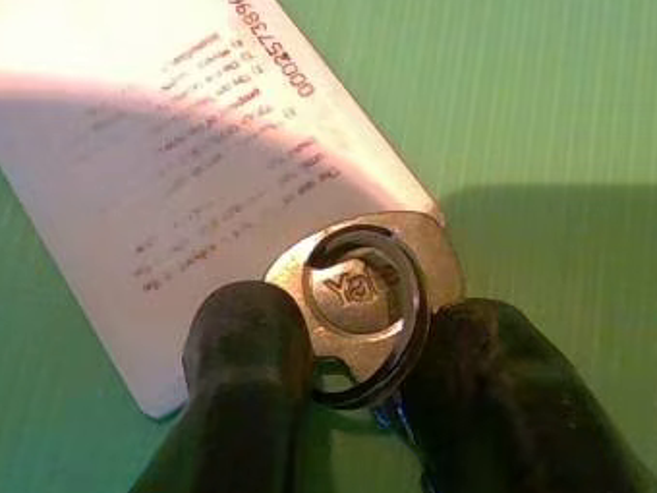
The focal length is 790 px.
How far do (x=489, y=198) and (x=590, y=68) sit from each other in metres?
0.027

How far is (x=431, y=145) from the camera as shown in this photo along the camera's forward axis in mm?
116

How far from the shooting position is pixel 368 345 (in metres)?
0.108

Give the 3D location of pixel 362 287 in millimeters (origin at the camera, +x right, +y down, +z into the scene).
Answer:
(5, 6, 111)

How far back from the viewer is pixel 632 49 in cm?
12.0

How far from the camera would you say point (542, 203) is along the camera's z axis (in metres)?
0.112

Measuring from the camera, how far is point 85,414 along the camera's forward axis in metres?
0.107

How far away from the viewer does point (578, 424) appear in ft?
0.241

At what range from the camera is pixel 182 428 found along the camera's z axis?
0.266 feet

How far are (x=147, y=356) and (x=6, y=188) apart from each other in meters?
0.038

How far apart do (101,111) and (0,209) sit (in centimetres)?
2.2

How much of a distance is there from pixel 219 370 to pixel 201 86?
0.165 feet

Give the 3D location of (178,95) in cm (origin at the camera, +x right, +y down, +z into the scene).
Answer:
(-2.3, -2.3, 12.2)

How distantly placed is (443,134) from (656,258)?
0.034 m

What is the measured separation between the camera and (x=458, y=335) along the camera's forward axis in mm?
98

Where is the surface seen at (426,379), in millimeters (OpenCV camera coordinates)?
(13, 18, 103)

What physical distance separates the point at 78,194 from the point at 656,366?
0.085 meters

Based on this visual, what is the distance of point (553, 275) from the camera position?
0.107m

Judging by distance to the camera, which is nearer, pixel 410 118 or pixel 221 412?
pixel 221 412

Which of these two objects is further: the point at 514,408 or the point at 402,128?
the point at 402,128
